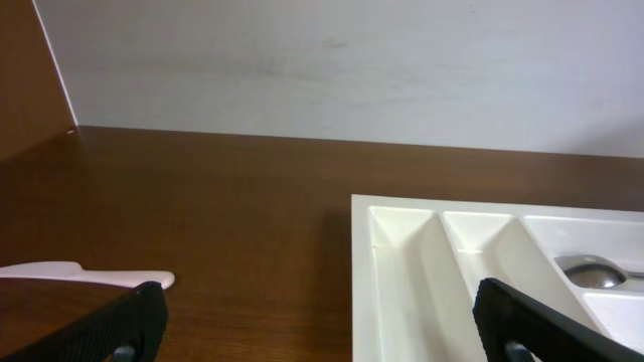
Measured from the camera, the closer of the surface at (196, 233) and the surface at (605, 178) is the surface at (196, 233).
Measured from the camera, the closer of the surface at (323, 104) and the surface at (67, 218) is the surface at (67, 218).
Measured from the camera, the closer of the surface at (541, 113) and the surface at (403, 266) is the surface at (403, 266).
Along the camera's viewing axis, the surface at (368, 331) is 216 mm out.
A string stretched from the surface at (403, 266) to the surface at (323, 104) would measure 344 mm.
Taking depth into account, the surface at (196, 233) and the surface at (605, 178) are 619 mm apart.
